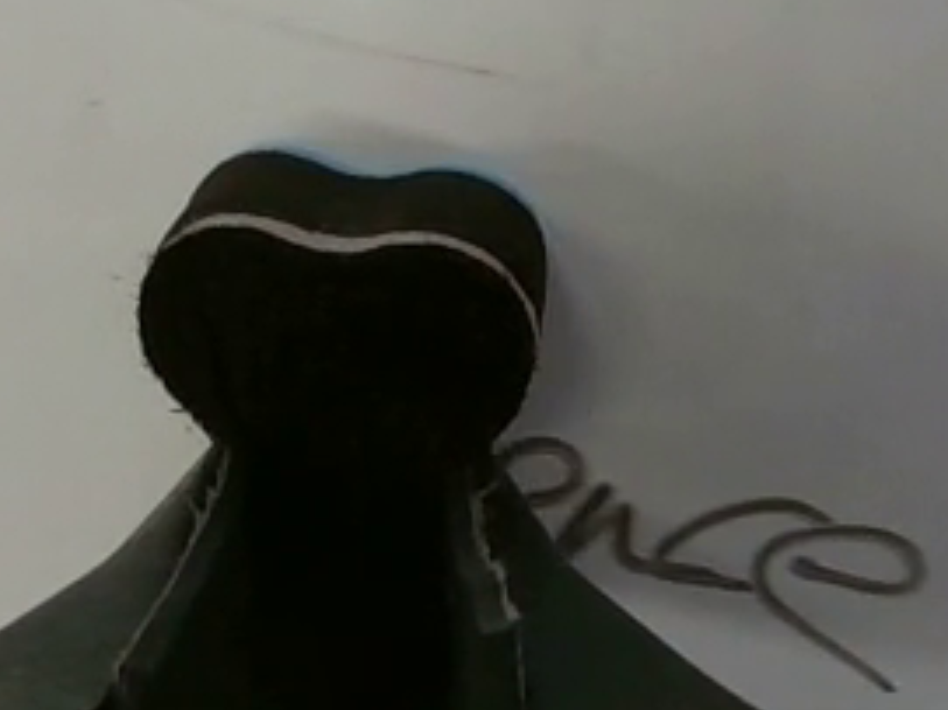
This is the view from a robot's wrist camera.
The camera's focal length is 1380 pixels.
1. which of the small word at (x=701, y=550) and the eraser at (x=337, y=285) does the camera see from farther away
small word
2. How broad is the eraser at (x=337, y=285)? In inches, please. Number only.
1.5
